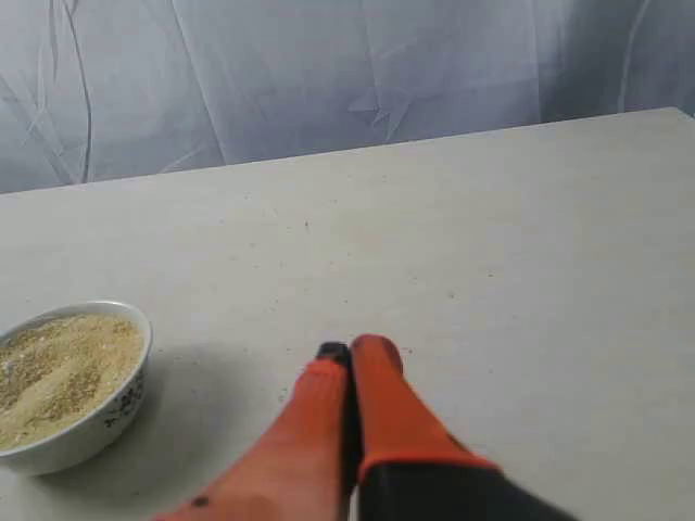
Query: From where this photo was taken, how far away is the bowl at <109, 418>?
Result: It's 12.4 inches away.
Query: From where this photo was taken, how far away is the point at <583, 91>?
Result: It's 30.1 inches away.
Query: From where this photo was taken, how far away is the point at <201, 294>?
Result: It's 18.3 inches away.
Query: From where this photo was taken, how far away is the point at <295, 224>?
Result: It's 21.5 inches away.
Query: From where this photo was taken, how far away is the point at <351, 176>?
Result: It's 24.4 inches away.
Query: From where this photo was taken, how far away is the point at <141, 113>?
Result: It's 31.0 inches away.
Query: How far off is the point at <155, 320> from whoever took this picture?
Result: The camera is 17.5 inches from the point at <155, 320>.
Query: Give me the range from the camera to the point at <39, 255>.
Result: That's 22.3 inches.
